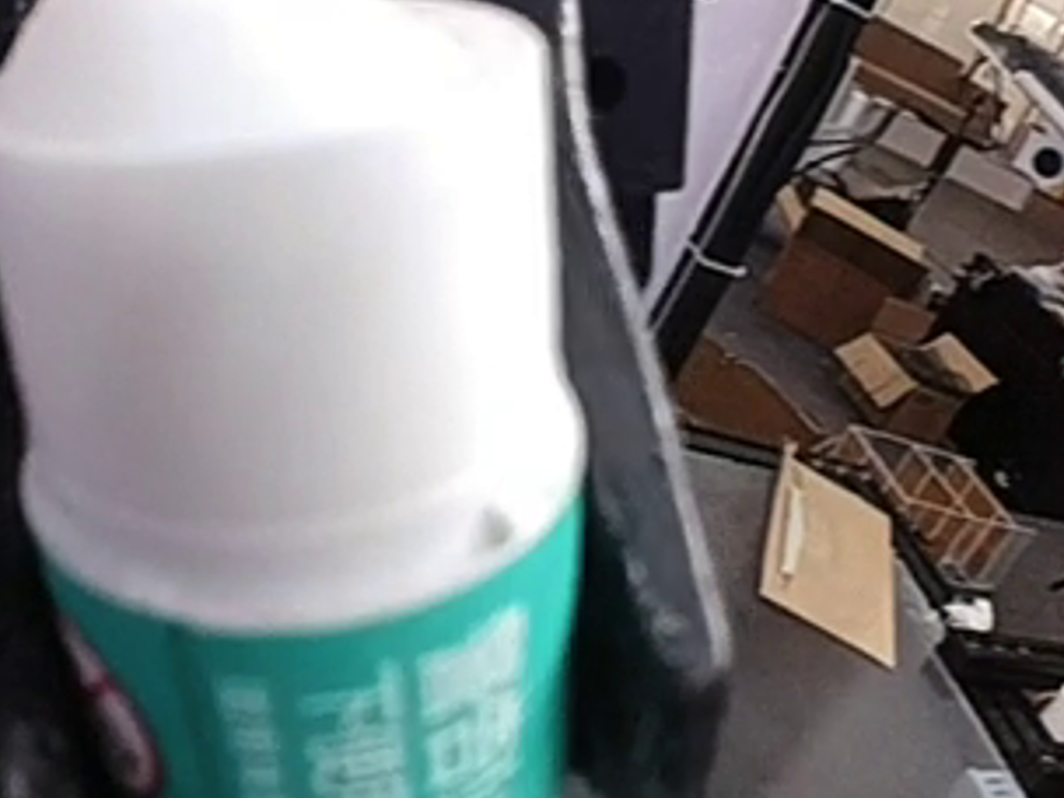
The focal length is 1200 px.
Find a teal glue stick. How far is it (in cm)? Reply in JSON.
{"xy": [267, 173], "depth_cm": 3.7}
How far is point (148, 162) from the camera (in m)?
0.038
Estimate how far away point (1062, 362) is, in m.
3.141
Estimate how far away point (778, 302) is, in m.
3.715
